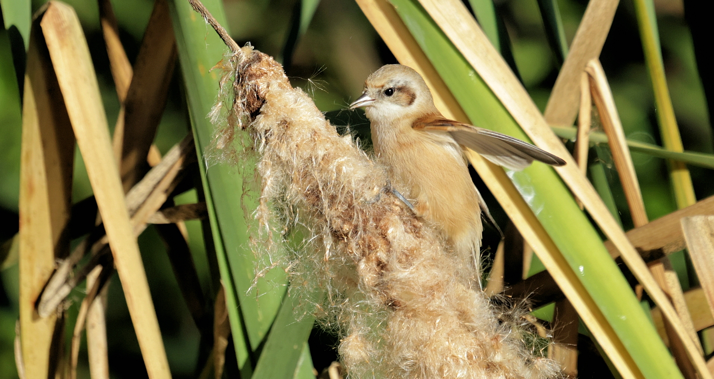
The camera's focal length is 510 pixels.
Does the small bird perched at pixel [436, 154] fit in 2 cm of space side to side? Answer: no
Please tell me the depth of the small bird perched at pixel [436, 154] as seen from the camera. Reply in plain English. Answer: The z-distance from the camera to the small bird perched at pixel [436, 154] is 16.6 cm.
